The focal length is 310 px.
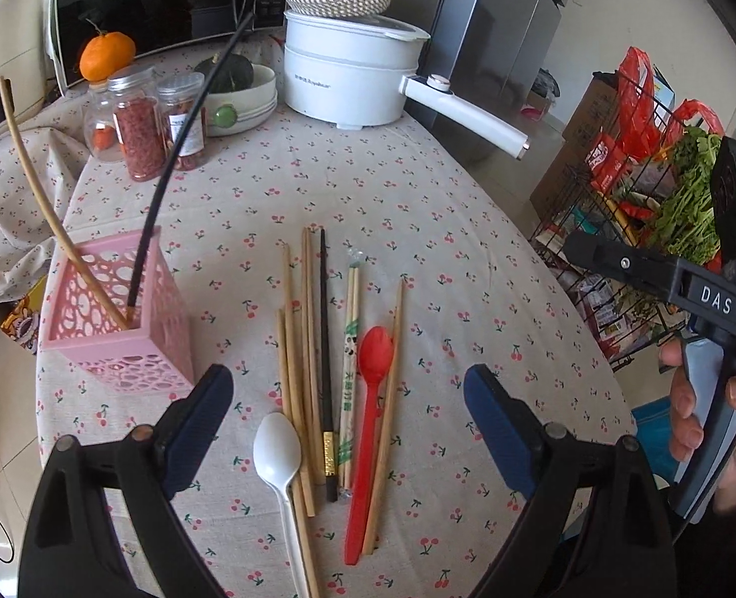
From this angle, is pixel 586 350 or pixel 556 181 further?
pixel 556 181

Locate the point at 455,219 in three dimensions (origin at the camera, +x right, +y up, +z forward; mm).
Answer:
(112, 99, 369)

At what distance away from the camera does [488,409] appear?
9.1cm

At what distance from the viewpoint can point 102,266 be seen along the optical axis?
0.147 m

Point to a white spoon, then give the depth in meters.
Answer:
[281,470], 0.171 meters

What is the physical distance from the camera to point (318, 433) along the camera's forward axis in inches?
7.90

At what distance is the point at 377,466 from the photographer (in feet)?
0.642

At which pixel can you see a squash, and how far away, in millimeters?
(231, 74), 306 millimeters

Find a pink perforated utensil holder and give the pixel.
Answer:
[121,328]

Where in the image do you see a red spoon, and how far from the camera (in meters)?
[368, 420], 0.212 meters

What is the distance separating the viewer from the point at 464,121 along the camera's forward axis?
14.70 inches

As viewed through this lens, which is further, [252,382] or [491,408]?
[252,382]

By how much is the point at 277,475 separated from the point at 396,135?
0.491 metres

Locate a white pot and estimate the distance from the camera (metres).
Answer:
(351, 81), 0.354 metres

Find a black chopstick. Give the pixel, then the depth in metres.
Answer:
(326, 361), 0.233 metres

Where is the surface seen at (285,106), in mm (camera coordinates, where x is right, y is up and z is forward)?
(-139, 332, 440)

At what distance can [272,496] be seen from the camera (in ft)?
0.562

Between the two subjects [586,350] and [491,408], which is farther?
[586,350]

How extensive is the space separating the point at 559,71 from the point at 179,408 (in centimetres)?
291.1

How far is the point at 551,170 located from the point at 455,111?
0.835m

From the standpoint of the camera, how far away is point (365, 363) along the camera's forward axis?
23.7 cm

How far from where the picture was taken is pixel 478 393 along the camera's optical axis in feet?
0.328

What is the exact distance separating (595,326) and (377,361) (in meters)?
0.362
